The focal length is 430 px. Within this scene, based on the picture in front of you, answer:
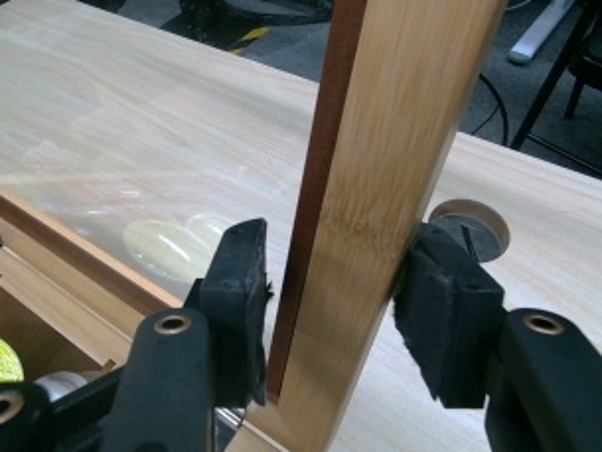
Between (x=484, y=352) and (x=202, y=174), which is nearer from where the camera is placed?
(x=484, y=352)

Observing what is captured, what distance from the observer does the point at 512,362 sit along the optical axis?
2.56 inches

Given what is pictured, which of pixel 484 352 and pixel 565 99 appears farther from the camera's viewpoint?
pixel 565 99

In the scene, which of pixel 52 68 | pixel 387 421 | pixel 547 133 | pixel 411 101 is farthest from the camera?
pixel 547 133

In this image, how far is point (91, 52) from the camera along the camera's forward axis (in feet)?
1.347

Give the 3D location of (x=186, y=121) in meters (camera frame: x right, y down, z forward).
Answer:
(-0.093, -0.085, 0.345)

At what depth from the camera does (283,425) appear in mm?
117

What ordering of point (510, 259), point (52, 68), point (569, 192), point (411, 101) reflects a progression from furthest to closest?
point (52, 68) > point (569, 192) > point (510, 259) > point (411, 101)

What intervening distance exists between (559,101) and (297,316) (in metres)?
1.518

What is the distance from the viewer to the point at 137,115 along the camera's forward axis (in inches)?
13.84

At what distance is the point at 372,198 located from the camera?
0.076 metres

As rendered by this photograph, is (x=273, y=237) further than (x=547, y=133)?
No

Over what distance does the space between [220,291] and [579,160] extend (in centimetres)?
134.6

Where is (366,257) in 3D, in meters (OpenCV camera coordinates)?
(0.012, 0.006, 0.082)

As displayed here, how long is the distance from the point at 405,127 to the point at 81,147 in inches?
12.84

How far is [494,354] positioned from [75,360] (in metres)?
0.200

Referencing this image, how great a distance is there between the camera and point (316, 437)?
11.2 centimetres

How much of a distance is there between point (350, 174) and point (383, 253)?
17 mm

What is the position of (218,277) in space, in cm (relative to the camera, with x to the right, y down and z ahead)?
(-1.5, 0.9, 7.6)

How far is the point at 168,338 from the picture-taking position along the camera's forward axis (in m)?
0.066

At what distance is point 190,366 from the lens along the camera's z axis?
5.9 cm

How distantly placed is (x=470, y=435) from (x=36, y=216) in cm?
23.6

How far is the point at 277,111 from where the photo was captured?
1.148 feet
